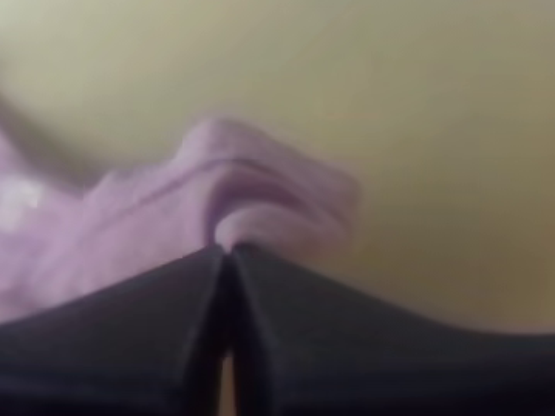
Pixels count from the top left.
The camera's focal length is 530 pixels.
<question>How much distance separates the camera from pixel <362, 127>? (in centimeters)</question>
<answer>approximately 36.1cm</answer>
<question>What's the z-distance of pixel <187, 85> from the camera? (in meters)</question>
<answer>approximately 0.370m</answer>
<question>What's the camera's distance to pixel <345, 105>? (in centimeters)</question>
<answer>approximately 36.8cm</answer>
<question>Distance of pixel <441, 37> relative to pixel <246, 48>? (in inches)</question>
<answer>approximately 6.2in</answer>
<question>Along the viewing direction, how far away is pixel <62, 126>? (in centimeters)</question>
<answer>approximately 35.3cm</answer>
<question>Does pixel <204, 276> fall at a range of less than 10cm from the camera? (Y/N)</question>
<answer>Y</answer>
